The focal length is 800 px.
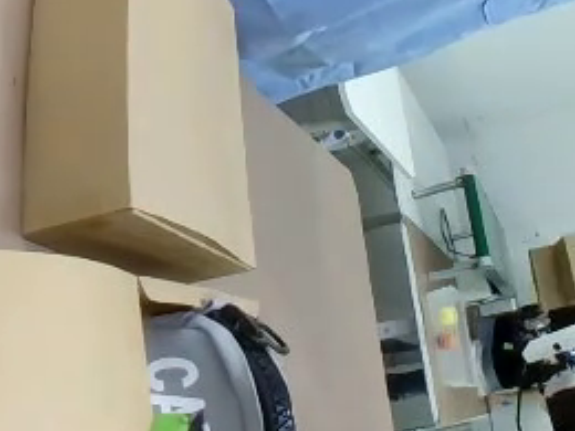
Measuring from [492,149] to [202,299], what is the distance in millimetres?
3336

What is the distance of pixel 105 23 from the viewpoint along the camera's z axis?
51.2 centimetres

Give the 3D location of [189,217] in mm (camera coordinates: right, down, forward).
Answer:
(-66, 1, 534)

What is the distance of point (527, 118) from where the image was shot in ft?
12.08

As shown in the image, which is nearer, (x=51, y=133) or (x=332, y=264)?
(x=51, y=133)

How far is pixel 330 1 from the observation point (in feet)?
2.99

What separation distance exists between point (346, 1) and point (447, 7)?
0.14 metres

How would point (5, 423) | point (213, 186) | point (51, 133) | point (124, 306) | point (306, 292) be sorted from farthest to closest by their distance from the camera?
point (306, 292)
point (213, 186)
point (51, 133)
point (124, 306)
point (5, 423)

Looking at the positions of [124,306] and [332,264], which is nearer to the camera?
[124,306]

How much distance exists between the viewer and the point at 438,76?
3.54 metres

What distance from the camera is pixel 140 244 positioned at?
537mm

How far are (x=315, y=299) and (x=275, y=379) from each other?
19.39 inches

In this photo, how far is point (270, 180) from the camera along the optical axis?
959 mm

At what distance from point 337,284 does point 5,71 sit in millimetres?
689

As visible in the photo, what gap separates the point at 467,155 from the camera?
12.186 ft

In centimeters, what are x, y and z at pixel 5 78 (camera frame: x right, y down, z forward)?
(-19.1, -9.0, 51.3)

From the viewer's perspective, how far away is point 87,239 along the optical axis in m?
0.52

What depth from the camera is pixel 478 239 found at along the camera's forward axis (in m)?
2.25

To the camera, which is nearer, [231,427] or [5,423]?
[5,423]

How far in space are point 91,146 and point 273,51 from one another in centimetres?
52.9

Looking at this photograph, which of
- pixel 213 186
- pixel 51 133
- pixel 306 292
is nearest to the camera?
pixel 51 133

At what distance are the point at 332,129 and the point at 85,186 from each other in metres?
1.21

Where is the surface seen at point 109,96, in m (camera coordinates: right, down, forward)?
(-0.113, -0.074, 0.493)
